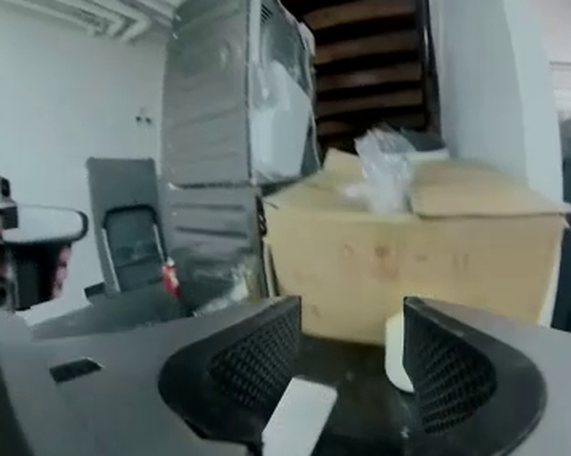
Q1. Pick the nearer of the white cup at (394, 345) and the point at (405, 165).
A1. The white cup at (394, 345).

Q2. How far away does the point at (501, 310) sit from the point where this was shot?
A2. Approximately 295 millimetres.

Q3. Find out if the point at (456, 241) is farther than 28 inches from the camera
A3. No.

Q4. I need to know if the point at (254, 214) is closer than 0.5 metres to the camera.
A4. No.

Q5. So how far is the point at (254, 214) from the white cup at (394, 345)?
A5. Approximately 626 millimetres.

